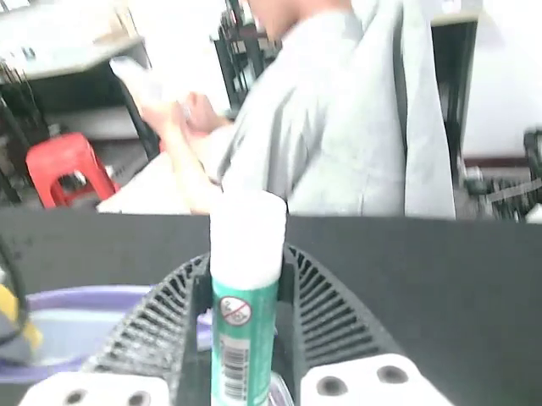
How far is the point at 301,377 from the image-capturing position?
3.16 inches

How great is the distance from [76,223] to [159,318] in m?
0.55

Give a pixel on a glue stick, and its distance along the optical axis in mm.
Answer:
(247, 227), 105 mm

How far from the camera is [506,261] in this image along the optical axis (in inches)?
15.29

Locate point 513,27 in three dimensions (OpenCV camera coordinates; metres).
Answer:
(0.929, -0.697, 1.508)

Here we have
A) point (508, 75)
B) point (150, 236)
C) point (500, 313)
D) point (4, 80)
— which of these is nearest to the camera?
point (500, 313)

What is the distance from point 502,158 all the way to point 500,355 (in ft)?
5.76

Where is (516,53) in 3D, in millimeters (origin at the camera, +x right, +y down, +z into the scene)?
(964, -609, 1553)

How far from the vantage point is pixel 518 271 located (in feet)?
1.23

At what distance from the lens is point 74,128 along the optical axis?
8.933ft

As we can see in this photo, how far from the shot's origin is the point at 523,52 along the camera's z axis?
1540 millimetres

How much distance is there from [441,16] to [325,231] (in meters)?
1.38

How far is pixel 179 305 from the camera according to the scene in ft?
0.33

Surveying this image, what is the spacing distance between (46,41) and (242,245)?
3.08m

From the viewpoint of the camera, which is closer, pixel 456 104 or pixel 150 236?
pixel 150 236

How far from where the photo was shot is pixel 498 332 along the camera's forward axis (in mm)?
325

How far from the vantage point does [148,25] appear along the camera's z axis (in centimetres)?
226.9

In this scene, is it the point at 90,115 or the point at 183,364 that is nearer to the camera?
the point at 183,364
